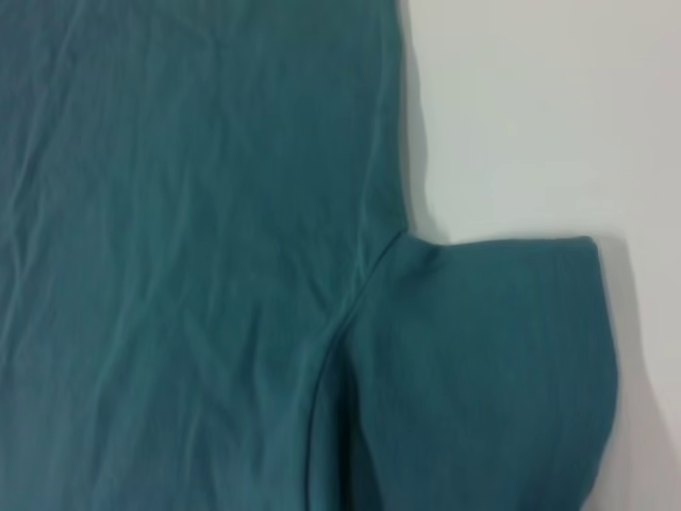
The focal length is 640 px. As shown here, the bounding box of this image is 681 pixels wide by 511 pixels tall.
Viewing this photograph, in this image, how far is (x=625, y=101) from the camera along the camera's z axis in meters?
0.250

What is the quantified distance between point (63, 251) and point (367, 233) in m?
0.190

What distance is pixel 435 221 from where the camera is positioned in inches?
10.58

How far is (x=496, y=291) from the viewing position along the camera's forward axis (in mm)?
245

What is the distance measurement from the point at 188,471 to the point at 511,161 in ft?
0.616

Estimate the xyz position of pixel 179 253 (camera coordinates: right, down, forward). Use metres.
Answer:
(-0.085, -0.002, 0.327)

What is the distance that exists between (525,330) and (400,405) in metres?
0.054

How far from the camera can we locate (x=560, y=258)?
237mm

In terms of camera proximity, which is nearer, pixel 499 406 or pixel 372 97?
pixel 499 406

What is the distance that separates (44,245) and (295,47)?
0.604 ft

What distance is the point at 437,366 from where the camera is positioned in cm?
24.5

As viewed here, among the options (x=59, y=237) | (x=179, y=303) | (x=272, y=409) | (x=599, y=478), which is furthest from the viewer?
(x=59, y=237)

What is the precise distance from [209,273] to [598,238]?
0.177 meters

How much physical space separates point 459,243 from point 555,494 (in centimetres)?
9.9

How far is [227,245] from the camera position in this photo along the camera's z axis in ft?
1.032

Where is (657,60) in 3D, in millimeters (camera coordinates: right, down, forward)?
(119, -76, 250)

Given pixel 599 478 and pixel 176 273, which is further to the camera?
pixel 176 273

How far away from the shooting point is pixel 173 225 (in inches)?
13.21

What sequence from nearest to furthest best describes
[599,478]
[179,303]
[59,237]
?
[599,478] < [179,303] < [59,237]

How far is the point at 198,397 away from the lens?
11.41 inches

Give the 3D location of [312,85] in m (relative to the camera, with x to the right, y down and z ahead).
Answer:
(-0.018, -0.087, 0.328)

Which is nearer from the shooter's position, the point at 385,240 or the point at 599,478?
the point at 599,478

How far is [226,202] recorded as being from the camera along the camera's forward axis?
0.325m
